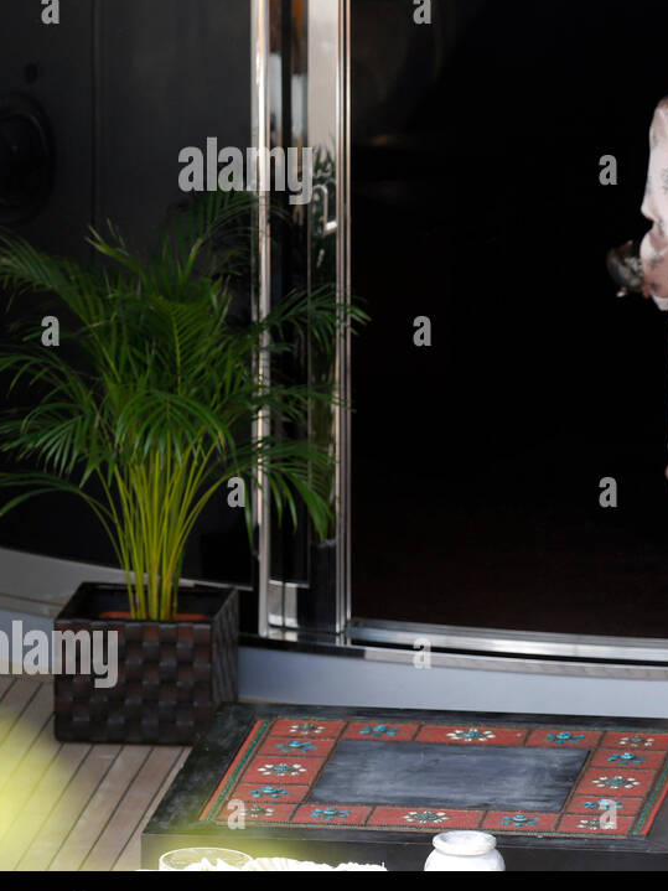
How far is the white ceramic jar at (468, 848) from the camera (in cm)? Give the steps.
Edge pixels: (423, 865), (504, 865)
Physical size ≈ 12.8 cm
Size in pixels = 504 - 423 = 81 px
Focal length ≈ 4110 px
Depth = focal length × physical size / size in pixels = 4110 × 12.8 / 81 = 649.5 cm
